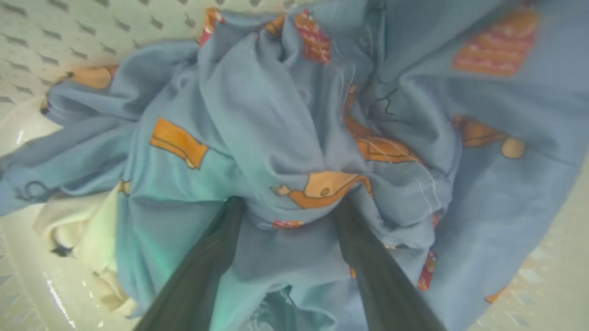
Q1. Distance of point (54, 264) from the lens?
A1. Approx. 124 mm

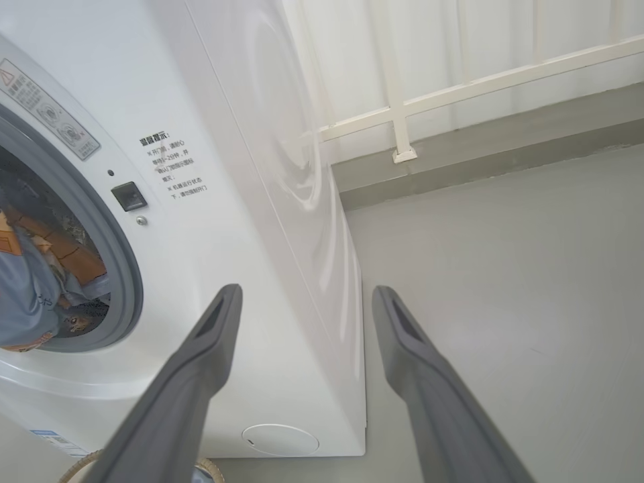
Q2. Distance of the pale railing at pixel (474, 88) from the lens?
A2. Approx. 922 mm

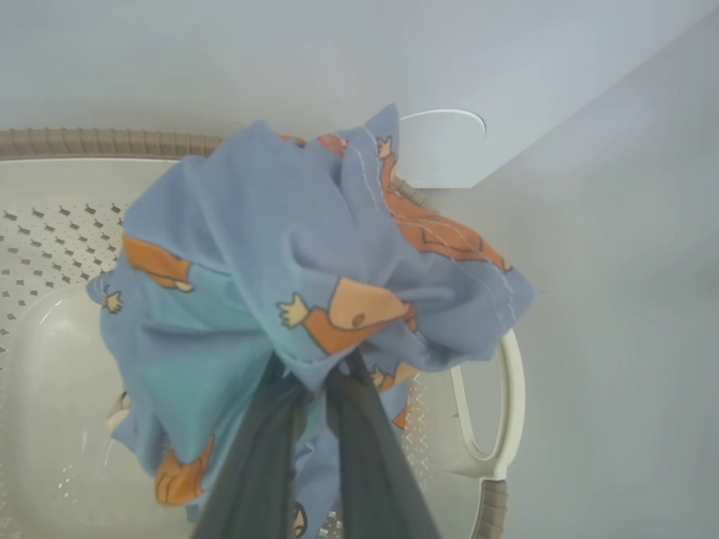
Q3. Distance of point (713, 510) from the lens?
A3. Approx. 414 mm

